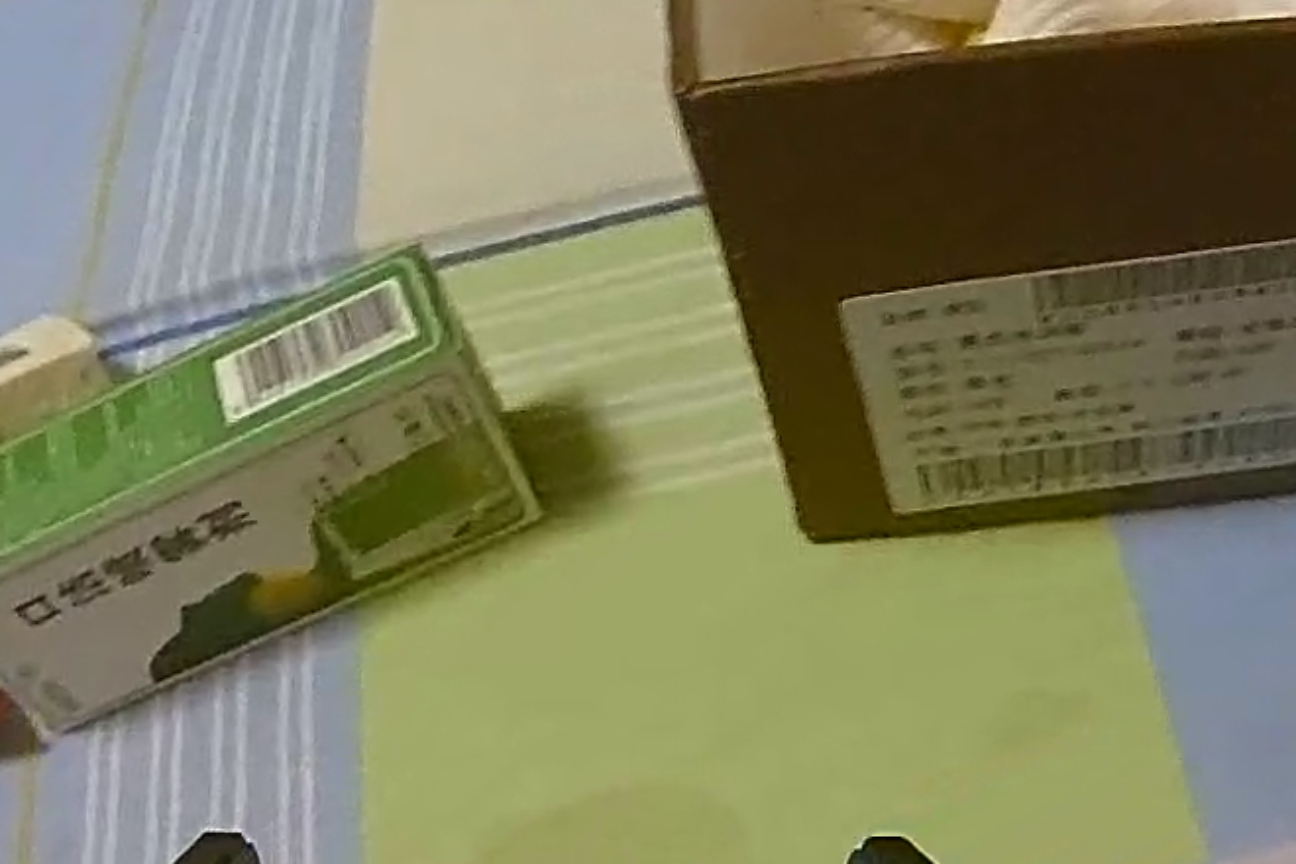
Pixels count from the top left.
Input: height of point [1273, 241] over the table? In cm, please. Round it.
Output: 8 centimeters
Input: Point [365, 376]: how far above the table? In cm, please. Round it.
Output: 5 centimeters
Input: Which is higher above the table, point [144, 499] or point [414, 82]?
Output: point [144, 499]
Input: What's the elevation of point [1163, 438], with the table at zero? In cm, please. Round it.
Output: 3 centimeters
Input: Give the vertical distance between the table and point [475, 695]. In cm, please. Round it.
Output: 0 centimeters
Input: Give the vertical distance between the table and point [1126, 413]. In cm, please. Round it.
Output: 4 centimeters
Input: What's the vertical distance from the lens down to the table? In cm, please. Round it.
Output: 24 centimeters
